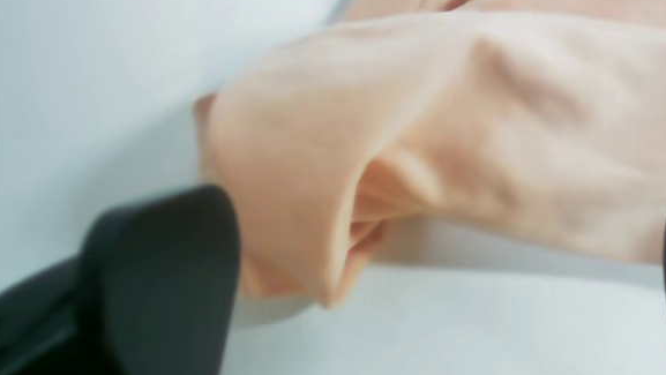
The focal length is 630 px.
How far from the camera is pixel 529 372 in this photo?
0.622 ft

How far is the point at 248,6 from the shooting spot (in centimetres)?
23.2

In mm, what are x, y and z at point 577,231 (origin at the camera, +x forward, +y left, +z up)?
(181, -74, -13)

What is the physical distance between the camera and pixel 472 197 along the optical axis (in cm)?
17.9

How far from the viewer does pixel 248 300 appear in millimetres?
215

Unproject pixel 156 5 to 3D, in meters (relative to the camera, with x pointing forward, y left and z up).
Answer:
(0.239, 0.057, 0.060)

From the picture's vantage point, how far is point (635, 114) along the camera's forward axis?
181 millimetres

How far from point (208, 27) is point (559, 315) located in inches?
6.01

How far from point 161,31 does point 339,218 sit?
109 millimetres

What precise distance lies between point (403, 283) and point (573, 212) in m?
0.06

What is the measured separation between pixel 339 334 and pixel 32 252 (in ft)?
0.35

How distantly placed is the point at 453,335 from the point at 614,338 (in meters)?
0.05

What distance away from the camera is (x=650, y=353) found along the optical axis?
182 mm

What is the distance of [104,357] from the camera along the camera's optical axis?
77mm

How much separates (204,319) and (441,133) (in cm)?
10.1

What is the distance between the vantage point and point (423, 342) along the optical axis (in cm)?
19.9

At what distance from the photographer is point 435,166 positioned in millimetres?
179

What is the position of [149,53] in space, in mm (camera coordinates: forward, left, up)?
(237, 59, 44)
